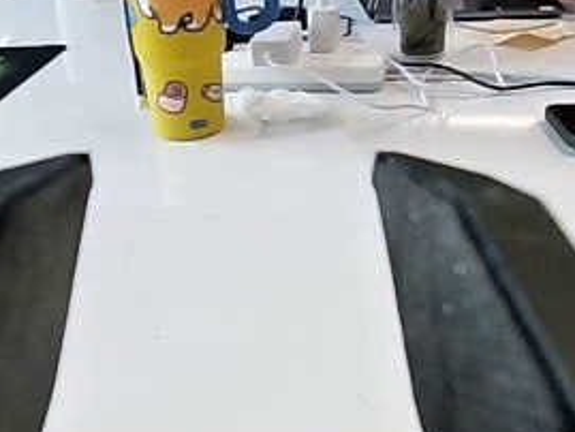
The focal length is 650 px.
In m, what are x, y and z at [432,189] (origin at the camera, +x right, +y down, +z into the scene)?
(0.017, -0.003, 0.079)

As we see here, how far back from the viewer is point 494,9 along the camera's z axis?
89.1 centimetres

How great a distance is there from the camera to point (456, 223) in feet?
0.236

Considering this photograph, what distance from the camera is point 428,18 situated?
698 millimetres

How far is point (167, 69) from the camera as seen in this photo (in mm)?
525

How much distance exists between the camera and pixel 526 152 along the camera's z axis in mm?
511

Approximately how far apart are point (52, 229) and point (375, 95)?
1.880 ft

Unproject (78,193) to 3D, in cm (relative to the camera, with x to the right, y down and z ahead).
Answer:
(-3.1, -0.3, 9.2)

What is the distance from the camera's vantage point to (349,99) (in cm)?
62.2

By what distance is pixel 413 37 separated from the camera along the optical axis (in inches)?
27.97

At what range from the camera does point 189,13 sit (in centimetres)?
50.4

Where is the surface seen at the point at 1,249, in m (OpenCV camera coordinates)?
(-0.030, 0.004, 0.065)

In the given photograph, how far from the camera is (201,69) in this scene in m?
0.535
